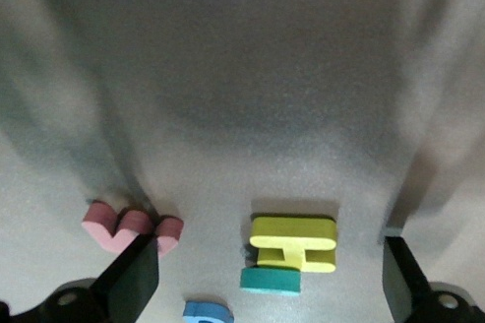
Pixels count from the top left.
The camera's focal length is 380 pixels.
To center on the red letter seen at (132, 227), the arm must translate left.
